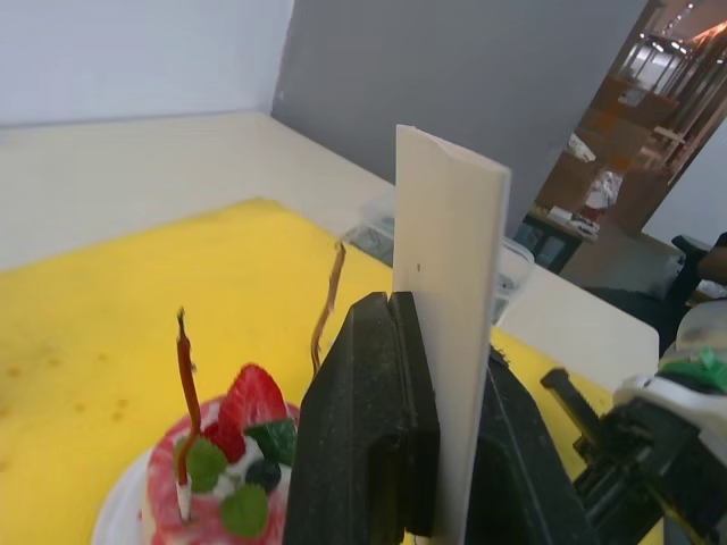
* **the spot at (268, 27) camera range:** 80.7 cm
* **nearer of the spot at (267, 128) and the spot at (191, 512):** The spot at (191, 512)
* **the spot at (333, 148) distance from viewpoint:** 90.0 cm
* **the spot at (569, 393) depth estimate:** 21.4 cm
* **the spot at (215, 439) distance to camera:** 19.0 cm
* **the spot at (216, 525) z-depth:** 17.8 cm
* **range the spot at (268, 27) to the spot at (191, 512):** 83.7 cm
